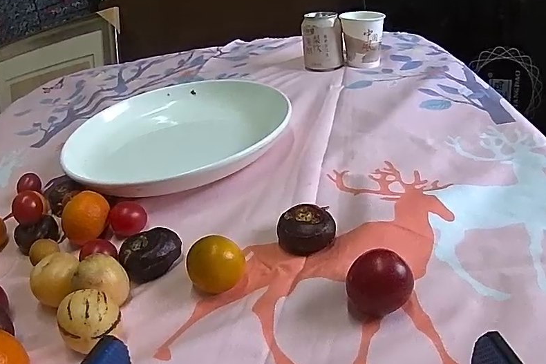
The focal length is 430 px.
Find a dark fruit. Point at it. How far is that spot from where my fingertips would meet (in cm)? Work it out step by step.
Where the fingertips would meet: pixel (307, 335), depth ~ 12.9 cm
Dark fruit: pixel (306, 229), depth ~ 29.4 cm
Ahead = object depth - fingertip depth = 29.4 - 12.9 = 16.5 cm
Right of the fingertips ~ 0.1 cm
Down from the fingertips ~ -2.9 cm
Distance = sqrt(ahead**2 + right**2 + down**2) = sqrt(16.5**2 + 0.1**2 + (-2.9)**2) = 16.8 cm
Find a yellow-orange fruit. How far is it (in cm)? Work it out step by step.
Position in the image: (216, 264)
Edge pixels: (188, 276), (242, 251)
Apparent span = sqrt((242 - 188)**2 + (276 - 251)**2) = 60 px
Real span ~ 3.8 cm
Distance = focal length * real span / apparent span = 430 * 3.8 / 60 = 27.2 cm
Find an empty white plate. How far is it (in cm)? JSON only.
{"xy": [177, 135], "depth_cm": 47.4}
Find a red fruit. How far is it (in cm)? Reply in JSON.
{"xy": [379, 283], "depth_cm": 23.1}
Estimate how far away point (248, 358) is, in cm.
22.1
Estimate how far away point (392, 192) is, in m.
0.348
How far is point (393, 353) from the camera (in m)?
0.217
